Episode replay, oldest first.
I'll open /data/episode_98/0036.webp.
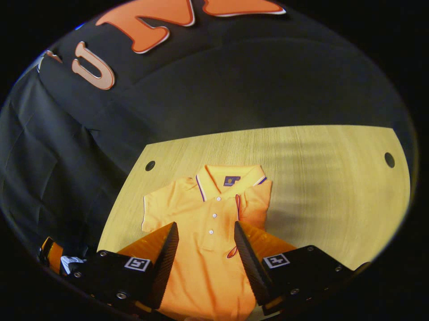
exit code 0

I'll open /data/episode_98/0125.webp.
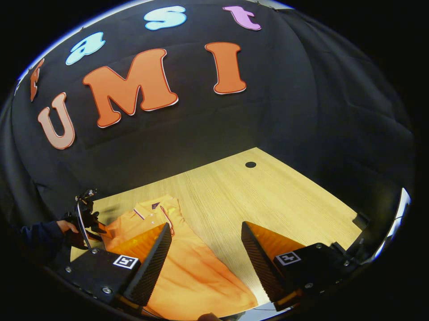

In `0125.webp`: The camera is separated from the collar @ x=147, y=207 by 19 inches.
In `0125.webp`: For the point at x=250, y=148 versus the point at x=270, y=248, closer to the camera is the point at x=270, y=248.
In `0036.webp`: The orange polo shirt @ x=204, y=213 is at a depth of 11 inches.
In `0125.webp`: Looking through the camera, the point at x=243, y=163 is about 27 inches away.
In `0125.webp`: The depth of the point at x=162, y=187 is 24 inches.
